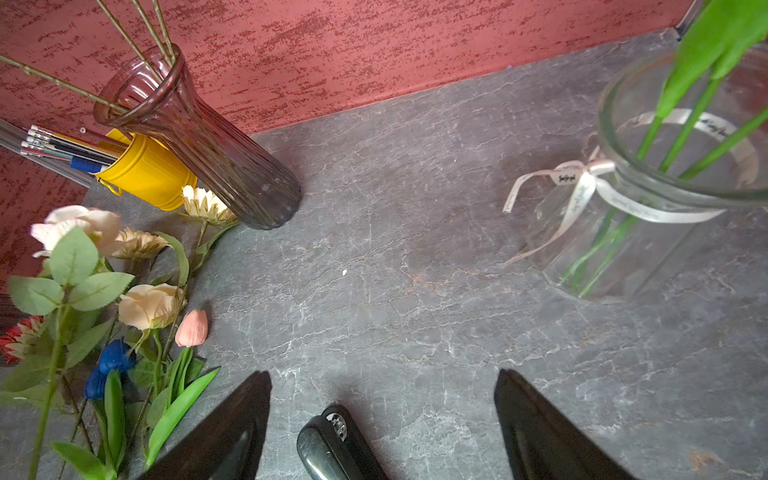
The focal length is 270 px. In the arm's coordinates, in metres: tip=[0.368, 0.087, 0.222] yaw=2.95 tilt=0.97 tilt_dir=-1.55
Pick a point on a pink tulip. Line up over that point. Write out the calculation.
Pink tulip: pixel (193, 329)
Going straight down, the gripper lands at: (441, 387)
Offset right in the picture: about -0.310 m
Offset up in the picture: about 0.058 m
Picture right, in the arm's axes = (cos(yaw), sin(yaw)) = (cos(2.95), sin(2.95)) = (-0.982, 0.190)
Picture up, in the arm's axes = (-sin(yaw), cos(yaw)) = (-0.190, -0.982)
Move = offset right * picture right + offset up * picture up = -0.310 * (-0.982, 0.190) + 0.058 * (-0.190, -0.982) = (0.293, -0.116) m
Goal = tip + move = (0.368, 0.087) + (0.293, -0.116) = (0.661, -0.029) m
Distance to move = sqrt(0.293^2 + (-0.116)^2) = 0.315 m
Lined up before moving (within 0.02 m)? 0.315 >= 0.02, so no
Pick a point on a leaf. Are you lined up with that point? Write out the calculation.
Leaf: pixel (100, 289)
Going straight down, the gripper lands at: (441, 387)
Offset right in the picture: about -0.388 m
Offset up in the picture: about 0.093 m
Picture right, in the arm's axes = (cos(yaw), sin(yaw)) = (cos(2.95), sin(2.95)) = (-0.982, 0.190)
Picture up, in the arm's axes = (-sin(yaw), cos(yaw)) = (-0.190, -0.982)
Move = offset right * picture right + offset up * picture up = -0.388 * (-0.982, 0.190) + 0.093 * (-0.190, -0.982) = (0.363, -0.165) m
Goal = tip + move = (0.368, 0.087) + (0.363, -0.165) = (0.731, -0.078) m
Distance to move = sqrt(0.363^2 + (-0.165)^2) = 0.399 m
Lined up (within 0.02 m)? 0.399 >= 0.02, so no
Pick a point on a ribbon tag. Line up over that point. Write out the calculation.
Ribbon tag: pixel (572, 172)
Going straight down, the gripper lands at: (441, 387)
Offset right in the picture: about 0.116 m
Offset up in the picture: about 0.127 m
Picture right, in the arm's axes = (cos(yaw), sin(yaw)) = (cos(2.95), sin(2.95)) = (-0.982, 0.190)
Picture up, in the arm's axes = (-sin(yaw), cos(yaw)) = (-0.190, -0.982)
Move = offset right * picture right + offset up * picture up = 0.116 * (-0.982, 0.190) + 0.127 * (-0.190, -0.982) = (-0.138, -0.103) m
Goal = tip + move = (0.368, 0.087) + (-0.138, -0.103) = (0.230, -0.016) m
Distance to move = sqrt((-0.138)^2 + (-0.103)^2) = 0.172 m
Lined up before moving (within 0.02 m)? 0.172 >= 0.02, so no
